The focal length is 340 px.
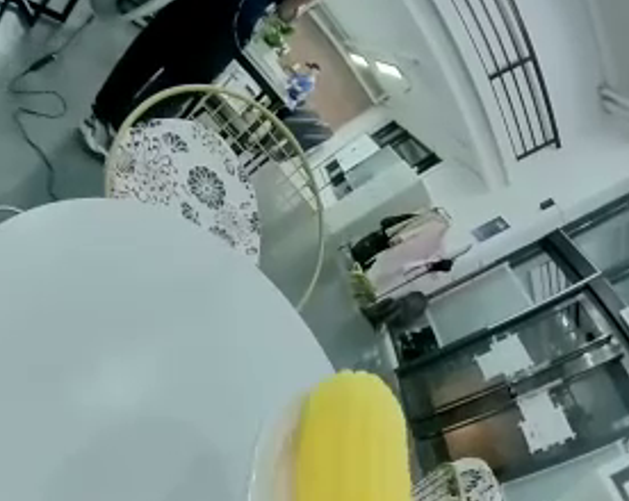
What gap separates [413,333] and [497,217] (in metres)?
2.04

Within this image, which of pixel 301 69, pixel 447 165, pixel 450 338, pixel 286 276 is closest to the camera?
pixel 286 276

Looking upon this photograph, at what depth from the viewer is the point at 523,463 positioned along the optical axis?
2.88 m

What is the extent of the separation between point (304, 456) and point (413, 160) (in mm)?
6208

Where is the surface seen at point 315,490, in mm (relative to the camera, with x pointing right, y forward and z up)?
(4, 109, -89)

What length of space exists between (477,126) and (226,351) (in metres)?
5.52

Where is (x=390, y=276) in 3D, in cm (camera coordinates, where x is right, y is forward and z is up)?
(102.4, 475.5, -32.4)

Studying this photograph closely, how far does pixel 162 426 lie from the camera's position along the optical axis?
6.93 inches

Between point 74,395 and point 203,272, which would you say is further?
point 203,272

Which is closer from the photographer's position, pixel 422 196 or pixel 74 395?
pixel 74 395

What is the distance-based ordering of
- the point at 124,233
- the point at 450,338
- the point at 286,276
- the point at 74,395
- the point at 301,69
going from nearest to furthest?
the point at 74,395, the point at 124,233, the point at 286,276, the point at 450,338, the point at 301,69

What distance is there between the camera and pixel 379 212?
5357mm

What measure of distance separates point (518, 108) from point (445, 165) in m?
1.53

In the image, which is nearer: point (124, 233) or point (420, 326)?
point (124, 233)

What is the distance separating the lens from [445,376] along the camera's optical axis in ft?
13.23

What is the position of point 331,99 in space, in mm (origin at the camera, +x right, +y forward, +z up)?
(307, 5782, 2424)

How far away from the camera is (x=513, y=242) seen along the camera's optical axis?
4671 mm

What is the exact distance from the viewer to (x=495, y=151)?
16.842 feet

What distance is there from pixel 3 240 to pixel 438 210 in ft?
17.03

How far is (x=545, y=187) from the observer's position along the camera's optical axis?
15.985ft

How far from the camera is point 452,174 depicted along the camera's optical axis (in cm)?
593.6

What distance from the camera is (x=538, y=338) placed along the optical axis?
3.78m

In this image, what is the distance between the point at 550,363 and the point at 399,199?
2953 millimetres
